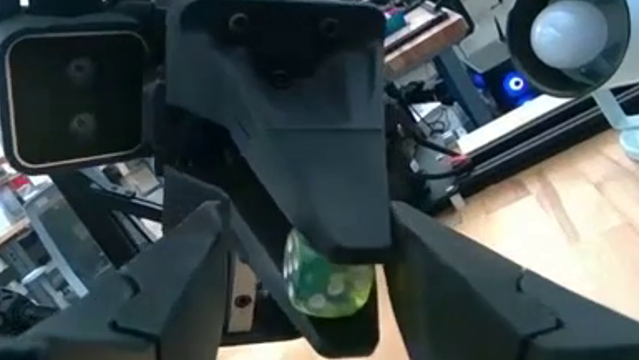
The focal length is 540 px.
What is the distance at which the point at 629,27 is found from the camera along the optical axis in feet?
1.295

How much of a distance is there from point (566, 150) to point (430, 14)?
152.0 centimetres

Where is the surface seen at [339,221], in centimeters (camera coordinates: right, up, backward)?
(0.4, -0.8, -10.8)

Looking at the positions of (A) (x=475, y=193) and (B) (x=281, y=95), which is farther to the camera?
(A) (x=475, y=193)

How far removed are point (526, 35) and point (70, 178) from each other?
1.801 ft

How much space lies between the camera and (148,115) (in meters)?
0.158

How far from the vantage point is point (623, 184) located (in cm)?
48.1

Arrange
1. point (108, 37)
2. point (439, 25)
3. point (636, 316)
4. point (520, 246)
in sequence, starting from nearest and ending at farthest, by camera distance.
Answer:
point (108, 37), point (636, 316), point (520, 246), point (439, 25)

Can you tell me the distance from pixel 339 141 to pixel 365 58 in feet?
0.084

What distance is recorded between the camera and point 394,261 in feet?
0.342

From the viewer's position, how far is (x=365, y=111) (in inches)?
4.89

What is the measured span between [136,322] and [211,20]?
8.7cm

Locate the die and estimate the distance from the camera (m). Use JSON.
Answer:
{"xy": [324, 279], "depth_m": 0.116}

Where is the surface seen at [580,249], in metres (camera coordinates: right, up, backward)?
(0.196, -0.052, -0.439)

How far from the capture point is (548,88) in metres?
0.465

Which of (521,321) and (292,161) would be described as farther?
(292,161)

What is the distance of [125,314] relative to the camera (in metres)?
0.062

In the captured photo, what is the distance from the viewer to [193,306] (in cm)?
7.2
